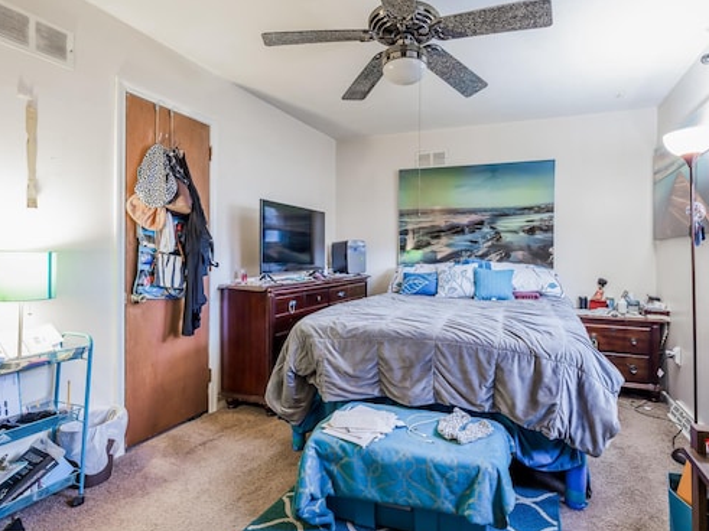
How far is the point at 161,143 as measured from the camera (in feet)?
8.85

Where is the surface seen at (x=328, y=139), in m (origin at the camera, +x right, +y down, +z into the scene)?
(-0.29, -1.51, 4.68)

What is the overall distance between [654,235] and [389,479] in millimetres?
3385

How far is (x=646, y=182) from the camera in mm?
3470

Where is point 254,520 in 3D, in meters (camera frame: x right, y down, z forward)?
(-0.43, 1.13, 1.81)

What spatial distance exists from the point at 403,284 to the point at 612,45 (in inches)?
95.4

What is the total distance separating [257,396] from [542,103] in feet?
11.4

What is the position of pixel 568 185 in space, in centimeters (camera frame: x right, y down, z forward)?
(216, -81, 376)

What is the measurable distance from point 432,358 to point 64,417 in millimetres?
1754

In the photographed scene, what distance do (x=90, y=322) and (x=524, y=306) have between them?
2786mm

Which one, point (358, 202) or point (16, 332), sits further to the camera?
point (358, 202)

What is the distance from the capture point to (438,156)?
427 cm

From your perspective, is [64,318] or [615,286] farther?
[615,286]

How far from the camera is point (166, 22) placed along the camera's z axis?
2380mm

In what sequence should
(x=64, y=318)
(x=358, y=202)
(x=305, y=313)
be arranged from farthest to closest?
(x=358, y=202)
(x=305, y=313)
(x=64, y=318)

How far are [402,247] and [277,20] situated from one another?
8.80 ft

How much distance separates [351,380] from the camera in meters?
2.10

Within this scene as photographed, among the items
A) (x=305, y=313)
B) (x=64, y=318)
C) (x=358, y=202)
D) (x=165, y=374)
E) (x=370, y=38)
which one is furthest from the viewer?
(x=358, y=202)

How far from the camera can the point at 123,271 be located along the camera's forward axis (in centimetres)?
248

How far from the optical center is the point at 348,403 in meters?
2.08

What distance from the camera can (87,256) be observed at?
232 centimetres

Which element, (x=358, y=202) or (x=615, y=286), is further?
(x=358, y=202)

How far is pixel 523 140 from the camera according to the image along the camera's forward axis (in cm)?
393
